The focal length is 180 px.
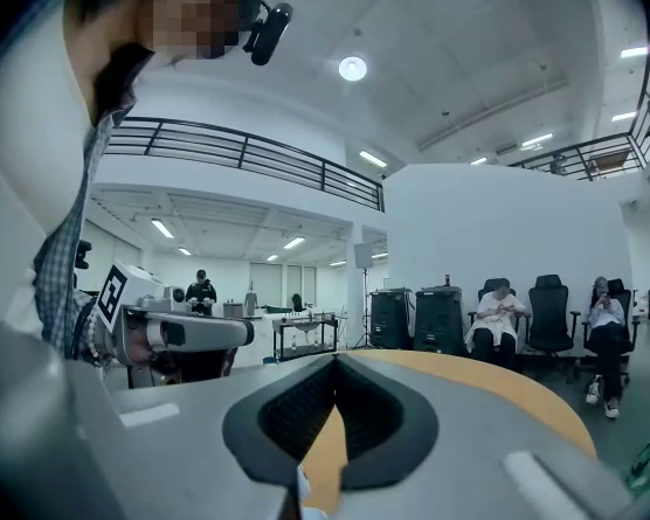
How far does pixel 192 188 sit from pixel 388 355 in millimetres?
2745

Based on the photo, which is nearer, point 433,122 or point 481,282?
point 481,282

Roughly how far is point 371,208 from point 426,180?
1149 mm

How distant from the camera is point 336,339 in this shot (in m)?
2.70

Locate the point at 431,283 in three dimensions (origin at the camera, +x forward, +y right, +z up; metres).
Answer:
(2.409, 1.635, -0.352)

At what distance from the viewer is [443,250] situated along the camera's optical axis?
2340 millimetres

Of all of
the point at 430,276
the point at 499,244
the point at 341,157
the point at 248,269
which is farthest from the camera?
the point at 248,269

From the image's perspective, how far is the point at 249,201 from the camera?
2.39 metres

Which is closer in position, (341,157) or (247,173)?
(247,173)

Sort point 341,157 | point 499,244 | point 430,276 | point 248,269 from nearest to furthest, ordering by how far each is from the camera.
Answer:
point 499,244
point 430,276
point 341,157
point 248,269

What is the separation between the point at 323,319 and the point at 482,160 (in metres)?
6.64

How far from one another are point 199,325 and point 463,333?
2602 millimetres

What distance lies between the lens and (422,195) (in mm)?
2750

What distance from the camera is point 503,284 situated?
4.665ft

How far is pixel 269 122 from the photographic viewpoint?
9.114ft

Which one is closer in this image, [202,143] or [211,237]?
[202,143]

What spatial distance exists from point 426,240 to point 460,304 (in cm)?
121.1

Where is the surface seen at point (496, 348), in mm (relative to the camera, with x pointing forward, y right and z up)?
(1235, 1780, -927)

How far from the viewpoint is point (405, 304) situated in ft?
7.78

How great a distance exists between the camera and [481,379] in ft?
1.27

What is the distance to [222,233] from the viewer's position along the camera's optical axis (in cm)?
377.1

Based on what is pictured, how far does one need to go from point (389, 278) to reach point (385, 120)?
4.10 meters

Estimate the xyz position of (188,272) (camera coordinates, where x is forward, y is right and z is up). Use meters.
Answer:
(5.010, -4.412, -0.376)
